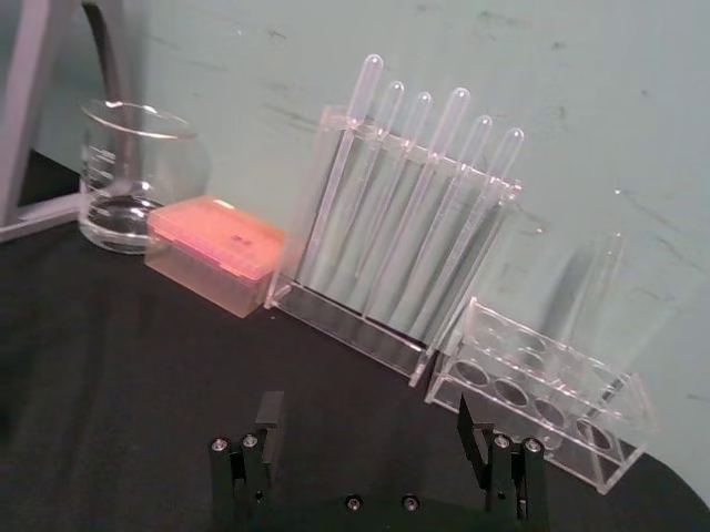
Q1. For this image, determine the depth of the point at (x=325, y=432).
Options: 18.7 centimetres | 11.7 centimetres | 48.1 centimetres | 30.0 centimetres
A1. 30.0 centimetres

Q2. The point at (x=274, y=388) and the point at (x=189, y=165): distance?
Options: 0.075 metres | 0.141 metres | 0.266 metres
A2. 0.266 metres

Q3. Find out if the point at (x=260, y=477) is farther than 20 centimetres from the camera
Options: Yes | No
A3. No

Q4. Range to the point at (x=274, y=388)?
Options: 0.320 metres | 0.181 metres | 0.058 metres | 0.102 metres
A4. 0.320 metres

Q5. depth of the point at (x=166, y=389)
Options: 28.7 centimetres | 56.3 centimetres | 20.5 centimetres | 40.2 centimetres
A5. 28.7 centimetres

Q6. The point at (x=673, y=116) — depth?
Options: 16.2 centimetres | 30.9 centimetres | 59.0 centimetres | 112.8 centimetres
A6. 30.9 centimetres

